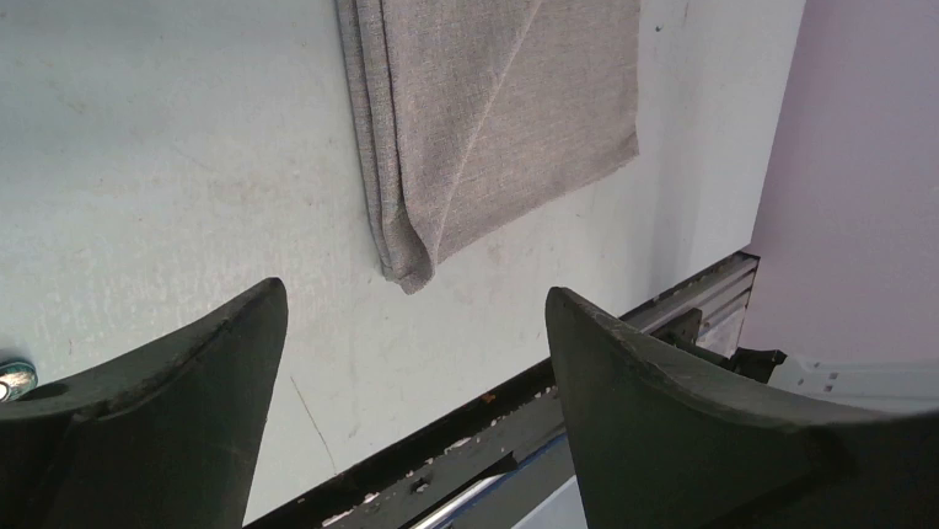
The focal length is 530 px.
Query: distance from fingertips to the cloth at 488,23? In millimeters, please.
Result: Close to 182 mm.
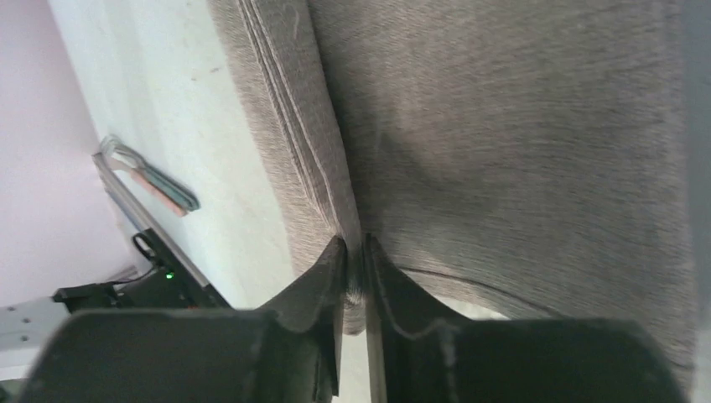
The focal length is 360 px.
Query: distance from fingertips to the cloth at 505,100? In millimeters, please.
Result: Close to 80 mm.
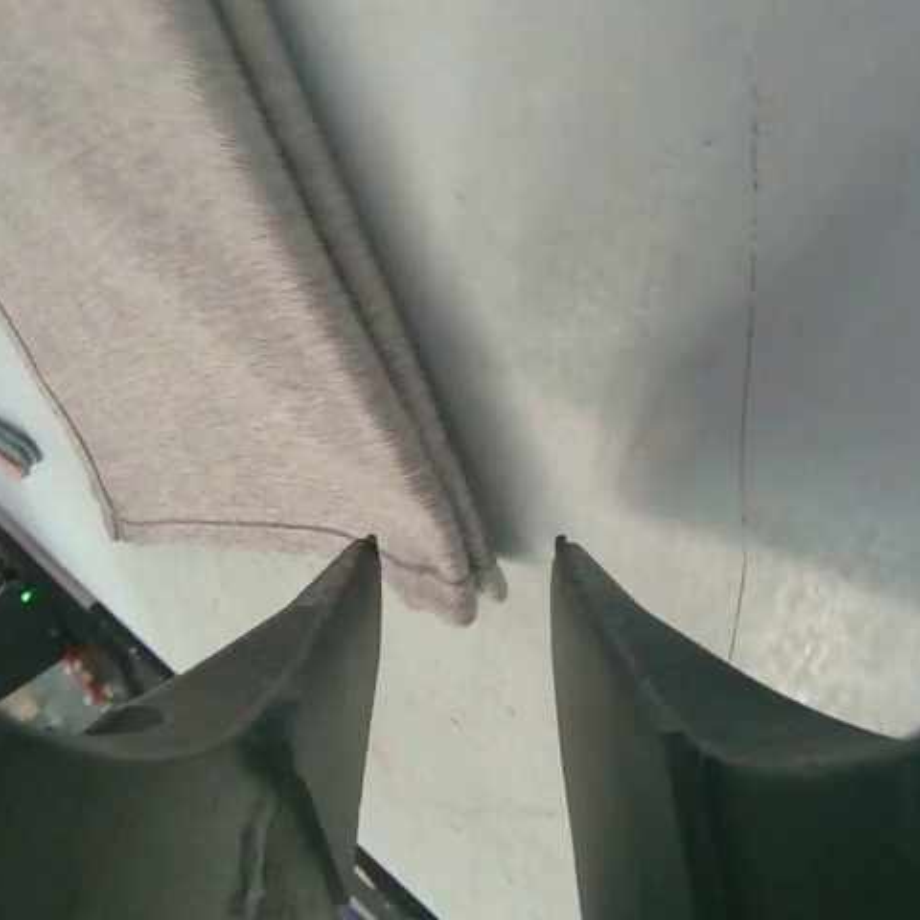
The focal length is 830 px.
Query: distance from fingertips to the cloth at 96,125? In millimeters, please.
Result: Close to 141 mm.
